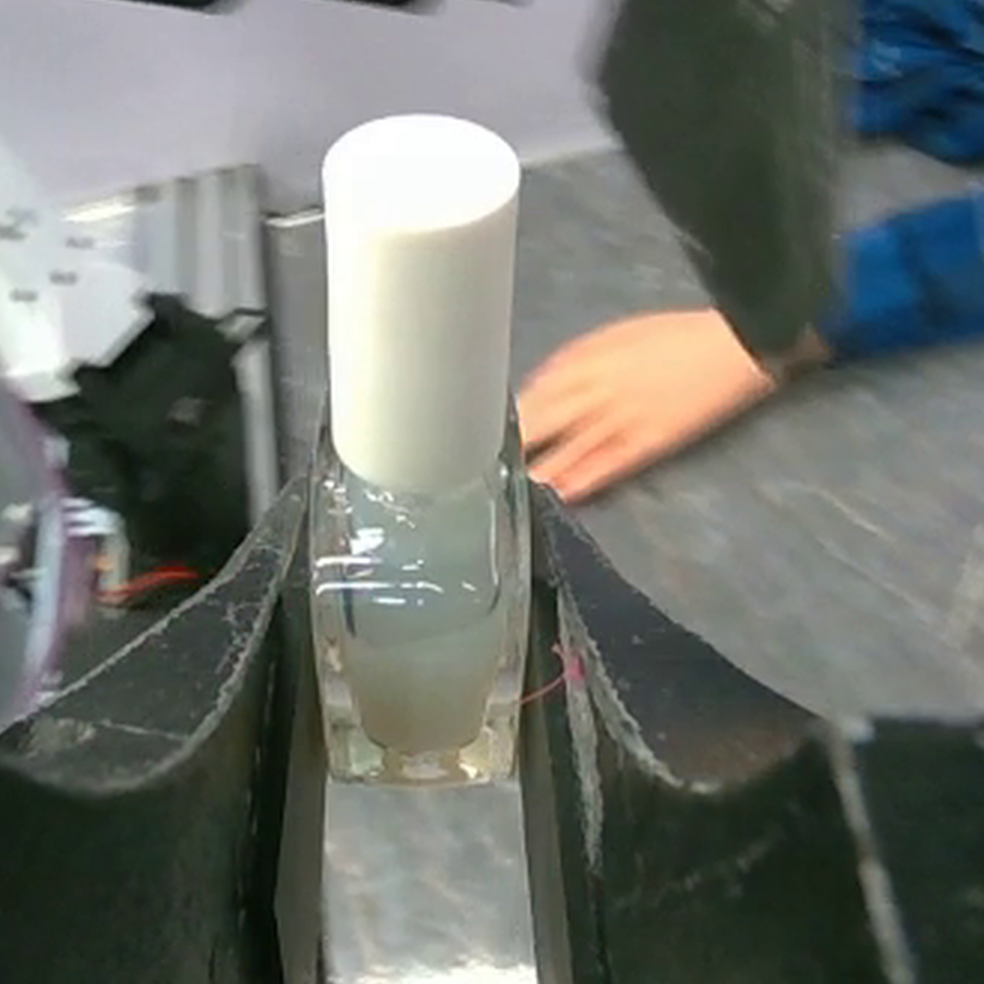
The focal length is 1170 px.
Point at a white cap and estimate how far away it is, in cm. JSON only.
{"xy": [418, 189], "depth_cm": 8.8}
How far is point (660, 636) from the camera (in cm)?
10.3
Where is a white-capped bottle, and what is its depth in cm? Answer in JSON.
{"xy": [418, 508], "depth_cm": 10.7}
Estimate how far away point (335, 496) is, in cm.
11.0
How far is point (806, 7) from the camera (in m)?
0.13
